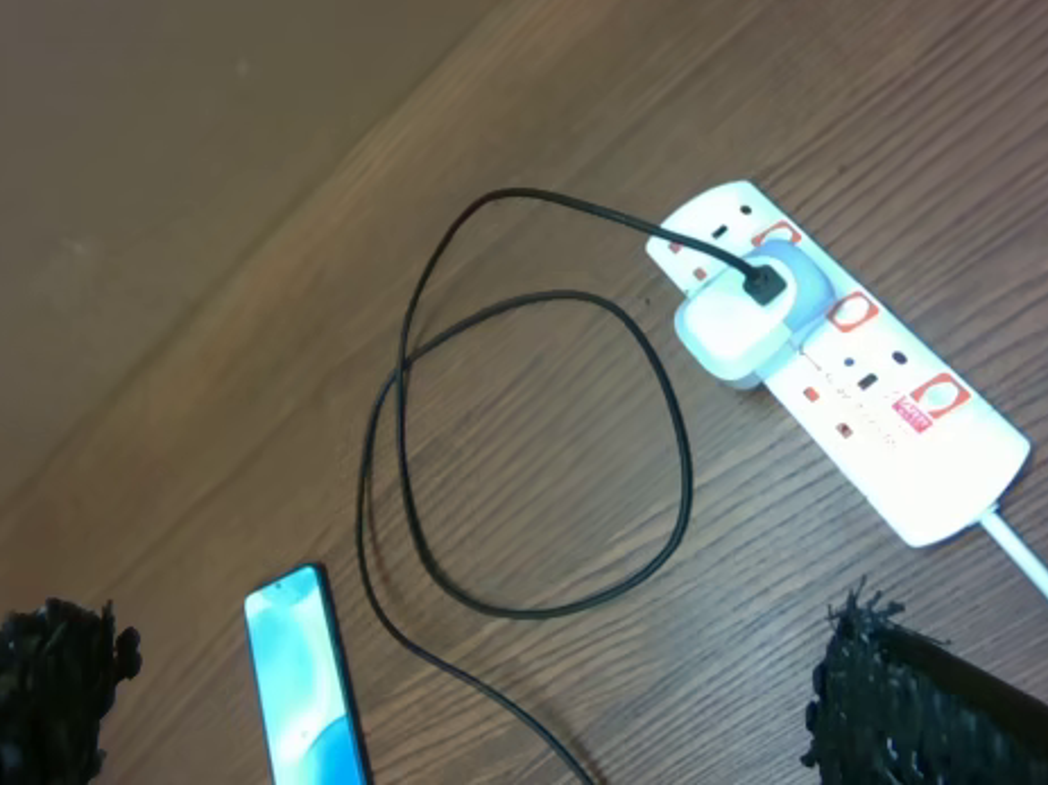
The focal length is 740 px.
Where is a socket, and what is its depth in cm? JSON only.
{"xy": [888, 401], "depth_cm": 33.3}
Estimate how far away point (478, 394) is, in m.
0.48
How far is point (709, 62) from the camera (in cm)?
44.9
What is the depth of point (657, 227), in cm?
40.2
